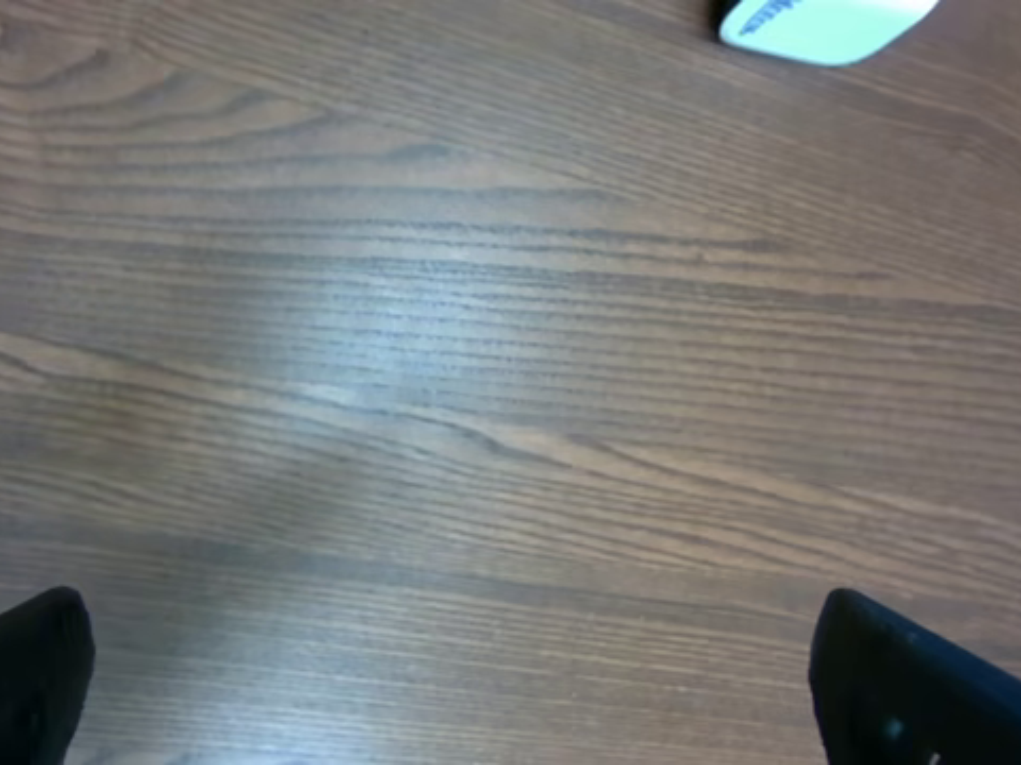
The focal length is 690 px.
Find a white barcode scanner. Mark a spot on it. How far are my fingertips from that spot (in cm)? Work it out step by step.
Where the fingertips would meet: at (431, 628), depth: about 9.5 cm
White barcode scanner: at (826, 32), depth: about 32.9 cm
Ahead = object depth - fingertip depth = 32.9 - 9.5 = 23.4 cm
Right of the fingertips: about 18.7 cm
Down from the fingertips: about -20.3 cm
Distance = sqrt(ahead^2 + right^2 + down^2) = sqrt(23.4^2 + 18.7^2 + (-20.3)^2) = 36.2 cm
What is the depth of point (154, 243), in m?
0.285
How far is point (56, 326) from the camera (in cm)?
27.6
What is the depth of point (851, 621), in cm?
8.1
